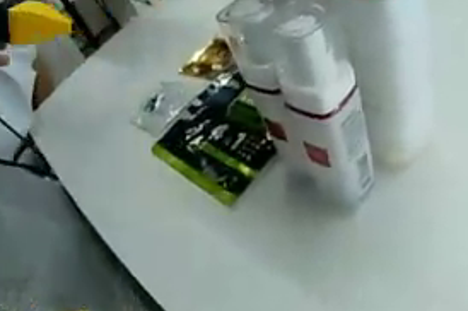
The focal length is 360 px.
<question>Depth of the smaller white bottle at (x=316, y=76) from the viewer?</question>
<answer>0.142 metres</answer>
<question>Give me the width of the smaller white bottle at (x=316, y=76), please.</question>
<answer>0.033 metres</answer>
